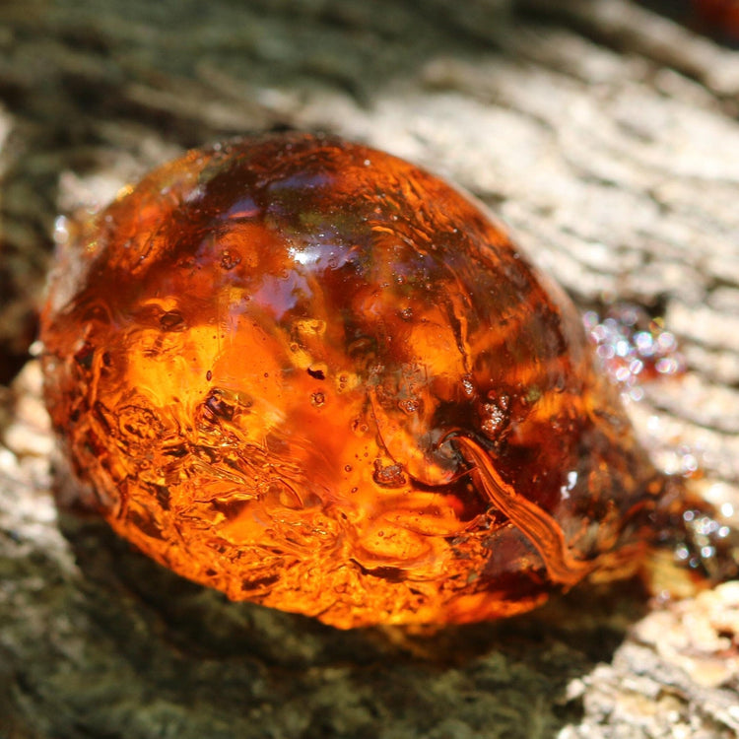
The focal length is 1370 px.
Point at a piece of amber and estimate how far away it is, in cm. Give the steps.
Location: (338, 390)
Edges: (62, 262), (643, 533)
Span in pixels = sqrt((643 - 62)^2 + (533 - 262)^2) = 641 px
Actual span: about 3.3 cm
Depth = focal length * actual span / span in pixels = 1370 * 3.3 / 641 = 7.1 cm
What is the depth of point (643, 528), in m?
0.080
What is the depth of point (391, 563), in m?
0.070
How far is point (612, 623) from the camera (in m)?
0.077
